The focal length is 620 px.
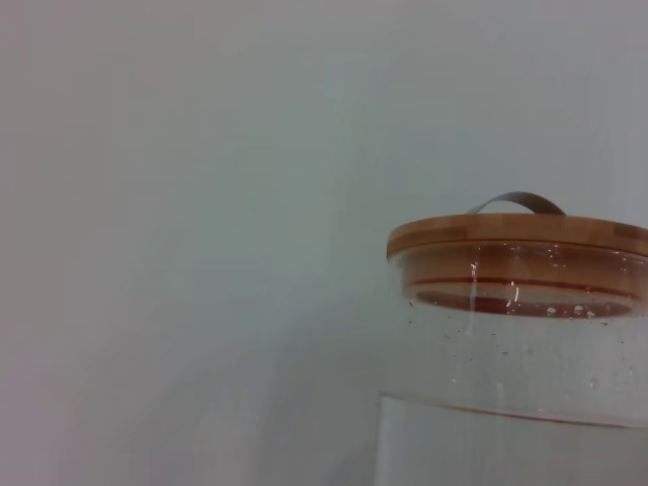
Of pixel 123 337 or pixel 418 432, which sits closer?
pixel 418 432

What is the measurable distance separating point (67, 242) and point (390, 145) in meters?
0.220

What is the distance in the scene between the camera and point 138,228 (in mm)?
395

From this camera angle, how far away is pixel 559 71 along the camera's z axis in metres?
0.446

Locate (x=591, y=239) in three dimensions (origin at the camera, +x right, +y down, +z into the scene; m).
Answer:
(0.121, -0.003, 0.275)

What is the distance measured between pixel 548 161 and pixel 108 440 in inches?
13.38

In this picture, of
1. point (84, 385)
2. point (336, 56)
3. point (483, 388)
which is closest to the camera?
point (483, 388)

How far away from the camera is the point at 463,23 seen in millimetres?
447

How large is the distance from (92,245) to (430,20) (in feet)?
0.918

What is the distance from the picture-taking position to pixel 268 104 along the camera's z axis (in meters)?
0.420

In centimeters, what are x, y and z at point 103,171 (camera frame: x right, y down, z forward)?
(-13.7, -4.8, 40.0)

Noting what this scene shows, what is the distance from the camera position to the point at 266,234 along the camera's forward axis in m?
0.402

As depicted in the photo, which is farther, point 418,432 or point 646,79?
point 646,79

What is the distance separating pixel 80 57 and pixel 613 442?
0.383m

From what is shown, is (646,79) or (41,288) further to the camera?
(646,79)

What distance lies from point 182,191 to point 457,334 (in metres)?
0.204

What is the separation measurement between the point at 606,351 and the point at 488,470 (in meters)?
0.075

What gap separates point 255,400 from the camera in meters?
0.382

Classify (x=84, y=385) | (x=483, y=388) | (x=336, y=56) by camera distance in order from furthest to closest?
1. (x=336, y=56)
2. (x=84, y=385)
3. (x=483, y=388)

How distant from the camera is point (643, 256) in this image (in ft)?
0.927

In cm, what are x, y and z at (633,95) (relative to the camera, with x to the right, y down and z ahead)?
(22.8, -10.9, 44.9)

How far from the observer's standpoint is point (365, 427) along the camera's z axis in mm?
386

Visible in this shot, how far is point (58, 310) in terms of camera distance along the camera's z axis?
380 mm
